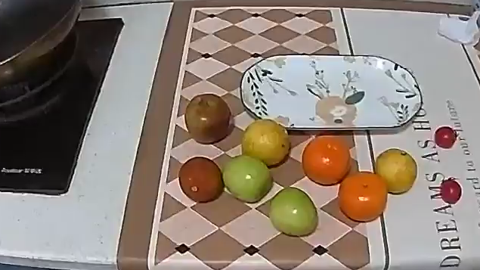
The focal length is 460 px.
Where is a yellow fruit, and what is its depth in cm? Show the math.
Location: (266, 139)
Edges: (245, 130), (288, 151)
Size in pixels = √((288 - 245)² + (151 - 130)²) = 48 px
Physical size ≈ 6.3 cm
Distance from the camera = focal length × physical size / size in pixels = 460 × 6.3 / 48 = 60.4 cm
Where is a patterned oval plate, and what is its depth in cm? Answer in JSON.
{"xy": [300, 91], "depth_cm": 71.0}
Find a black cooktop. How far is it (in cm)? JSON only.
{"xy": [31, 153], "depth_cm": 66.8}
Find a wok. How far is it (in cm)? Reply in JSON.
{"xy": [6, 23], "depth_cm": 77.3}
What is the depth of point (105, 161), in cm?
65.6
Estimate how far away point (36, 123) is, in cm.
70.7
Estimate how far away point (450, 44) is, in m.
0.780
